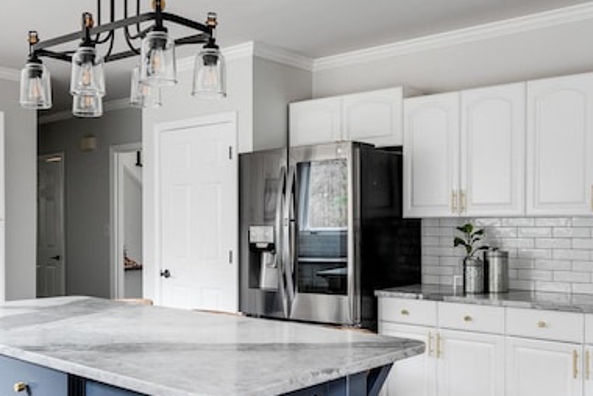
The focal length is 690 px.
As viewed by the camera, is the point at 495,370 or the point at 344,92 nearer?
the point at 495,370

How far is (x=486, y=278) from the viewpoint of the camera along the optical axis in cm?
415

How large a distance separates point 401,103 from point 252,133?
1.01 m

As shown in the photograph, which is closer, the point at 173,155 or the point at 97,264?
the point at 173,155

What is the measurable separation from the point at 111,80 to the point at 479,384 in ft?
12.7

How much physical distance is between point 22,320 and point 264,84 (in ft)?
8.83

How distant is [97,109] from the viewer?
262 cm

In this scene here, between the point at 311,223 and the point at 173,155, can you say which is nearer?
the point at 311,223

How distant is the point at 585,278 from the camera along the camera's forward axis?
13.3ft

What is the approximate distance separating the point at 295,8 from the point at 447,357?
2150 mm

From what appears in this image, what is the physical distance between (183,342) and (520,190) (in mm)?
2437

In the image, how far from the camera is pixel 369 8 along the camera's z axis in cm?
408

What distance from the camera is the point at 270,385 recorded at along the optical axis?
5.36ft

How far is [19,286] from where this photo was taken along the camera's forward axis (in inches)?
216

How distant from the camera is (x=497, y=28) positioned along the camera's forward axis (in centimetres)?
440

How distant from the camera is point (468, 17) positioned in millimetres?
4279

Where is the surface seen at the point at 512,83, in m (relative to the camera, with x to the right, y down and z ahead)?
(1.24, -0.66, 4.17)

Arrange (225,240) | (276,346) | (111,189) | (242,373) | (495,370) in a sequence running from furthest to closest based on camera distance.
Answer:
(111,189)
(225,240)
(495,370)
(276,346)
(242,373)

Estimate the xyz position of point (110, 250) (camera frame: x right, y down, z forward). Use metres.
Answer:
(-1.84, 0.51, 6.71)

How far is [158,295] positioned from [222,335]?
9.94 feet

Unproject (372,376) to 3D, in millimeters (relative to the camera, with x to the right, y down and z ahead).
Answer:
(239, 570, 2221)

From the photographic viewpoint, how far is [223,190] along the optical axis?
487cm

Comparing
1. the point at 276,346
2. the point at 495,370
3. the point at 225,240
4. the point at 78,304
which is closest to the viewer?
the point at 276,346
